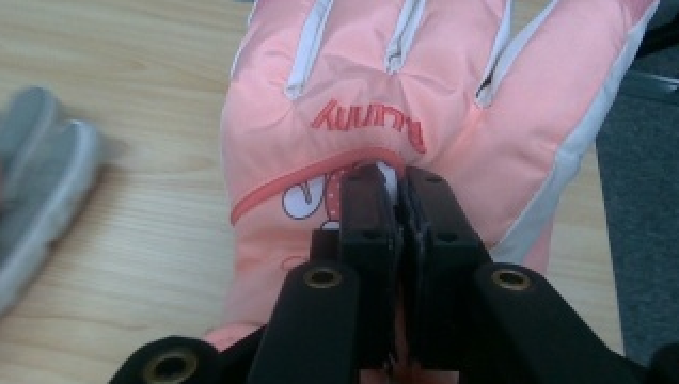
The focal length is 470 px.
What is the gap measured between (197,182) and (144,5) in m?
0.16

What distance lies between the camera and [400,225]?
0.10 metres

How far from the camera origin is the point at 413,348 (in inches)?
3.30

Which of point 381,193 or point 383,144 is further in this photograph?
point 383,144

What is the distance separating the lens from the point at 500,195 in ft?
0.40

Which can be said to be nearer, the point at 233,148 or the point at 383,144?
the point at 383,144

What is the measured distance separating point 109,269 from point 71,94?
124 mm

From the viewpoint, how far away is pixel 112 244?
236 mm

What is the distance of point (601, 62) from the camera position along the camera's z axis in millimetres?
126

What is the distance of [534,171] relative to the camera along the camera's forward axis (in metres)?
0.12

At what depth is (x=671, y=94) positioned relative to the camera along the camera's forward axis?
1.16 m

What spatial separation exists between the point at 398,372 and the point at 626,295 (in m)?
1.00

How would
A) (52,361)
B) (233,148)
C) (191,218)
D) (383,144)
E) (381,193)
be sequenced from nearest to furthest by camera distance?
(381,193) < (383,144) < (233,148) < (52,361) < (191,218)

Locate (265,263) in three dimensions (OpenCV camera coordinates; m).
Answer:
(-0.021, 0.020, 0.133)

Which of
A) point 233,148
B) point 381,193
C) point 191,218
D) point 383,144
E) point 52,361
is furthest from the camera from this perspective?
point 191,218

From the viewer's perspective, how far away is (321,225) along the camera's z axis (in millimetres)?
124

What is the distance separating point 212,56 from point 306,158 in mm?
208

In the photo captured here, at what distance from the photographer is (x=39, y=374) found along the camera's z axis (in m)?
0.20

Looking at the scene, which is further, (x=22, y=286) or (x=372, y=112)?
(x=22, y=286)

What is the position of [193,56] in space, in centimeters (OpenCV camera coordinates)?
(-9.7, -9.0, 30.7)

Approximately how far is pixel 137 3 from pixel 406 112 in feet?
0.93

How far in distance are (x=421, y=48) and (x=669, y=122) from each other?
4.217ft

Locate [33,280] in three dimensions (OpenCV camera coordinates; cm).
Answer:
(-14.8, 4.3, 22.4)
